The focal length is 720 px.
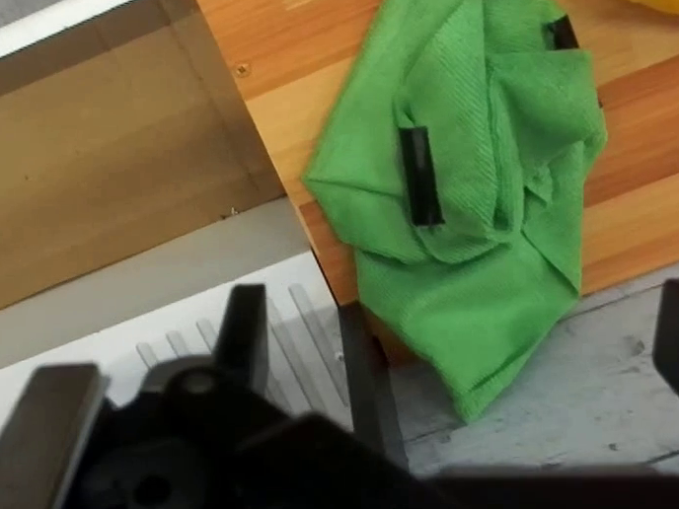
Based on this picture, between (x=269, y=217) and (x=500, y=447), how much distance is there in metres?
0.20

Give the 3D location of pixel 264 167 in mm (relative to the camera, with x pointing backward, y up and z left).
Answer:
(-458, 56, 47)

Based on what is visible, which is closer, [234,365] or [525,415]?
[234,365]

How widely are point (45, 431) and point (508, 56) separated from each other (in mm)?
257

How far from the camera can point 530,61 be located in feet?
0.99

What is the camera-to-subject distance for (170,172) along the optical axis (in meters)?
0.46

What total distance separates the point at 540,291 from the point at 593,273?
0.150 ft

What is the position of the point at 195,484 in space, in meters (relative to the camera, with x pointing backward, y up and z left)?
(-0.117, -0.037, 0.023)

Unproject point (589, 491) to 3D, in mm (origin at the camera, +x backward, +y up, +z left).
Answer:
(-93, -30, -32)

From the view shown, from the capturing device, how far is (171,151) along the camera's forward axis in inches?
17.76

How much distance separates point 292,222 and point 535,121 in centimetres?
16.4

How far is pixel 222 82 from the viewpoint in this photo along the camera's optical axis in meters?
0.43

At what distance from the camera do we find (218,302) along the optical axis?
0.39 metres

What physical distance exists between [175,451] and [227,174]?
1.180 ft

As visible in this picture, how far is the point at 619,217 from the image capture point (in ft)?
1.19

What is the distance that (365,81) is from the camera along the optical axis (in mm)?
315

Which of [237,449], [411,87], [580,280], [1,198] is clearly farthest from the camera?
[1,198]

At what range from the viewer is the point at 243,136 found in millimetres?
448

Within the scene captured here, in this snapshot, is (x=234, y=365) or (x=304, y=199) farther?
(x=304, y=199)

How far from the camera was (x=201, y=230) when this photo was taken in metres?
0.47

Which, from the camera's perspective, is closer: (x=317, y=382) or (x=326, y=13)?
(x=326, y=13)

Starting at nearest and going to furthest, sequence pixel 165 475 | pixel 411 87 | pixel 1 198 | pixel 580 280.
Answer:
pixel 165 475 → pixel 411 87 → pixel 580 280 → pixel 1 198
